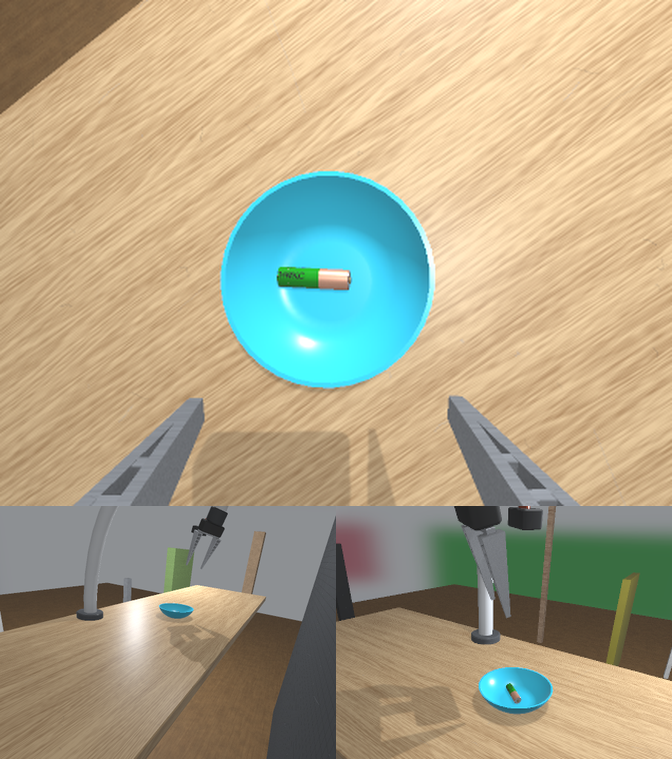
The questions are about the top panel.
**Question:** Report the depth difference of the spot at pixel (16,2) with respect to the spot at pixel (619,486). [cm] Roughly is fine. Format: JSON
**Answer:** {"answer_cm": 122}

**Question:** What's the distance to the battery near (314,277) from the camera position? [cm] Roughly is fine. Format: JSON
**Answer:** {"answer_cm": 29}

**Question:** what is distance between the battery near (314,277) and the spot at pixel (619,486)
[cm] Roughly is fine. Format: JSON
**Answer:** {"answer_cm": 24}

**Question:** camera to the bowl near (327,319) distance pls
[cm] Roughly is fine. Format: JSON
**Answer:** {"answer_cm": 30}

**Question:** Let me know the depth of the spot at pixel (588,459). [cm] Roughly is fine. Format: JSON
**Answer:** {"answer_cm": 27}

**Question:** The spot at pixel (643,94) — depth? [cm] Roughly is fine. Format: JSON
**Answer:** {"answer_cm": 30}

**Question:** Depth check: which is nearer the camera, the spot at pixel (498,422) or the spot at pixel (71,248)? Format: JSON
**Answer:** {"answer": "spot at pixel (498,422)"}

